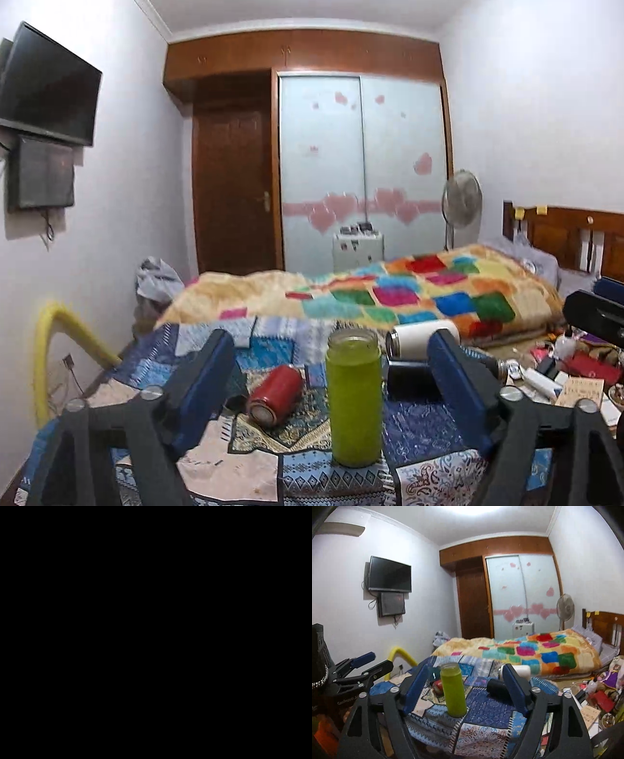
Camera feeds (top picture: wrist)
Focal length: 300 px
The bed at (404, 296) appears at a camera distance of 1035mm.
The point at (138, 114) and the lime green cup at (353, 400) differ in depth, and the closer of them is the lime green cup at (353, 400).
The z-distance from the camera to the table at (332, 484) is 270mm.
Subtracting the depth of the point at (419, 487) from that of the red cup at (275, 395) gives 148mm.
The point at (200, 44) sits 2039mm from the camera.
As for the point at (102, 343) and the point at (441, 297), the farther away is the point at (102, 343).
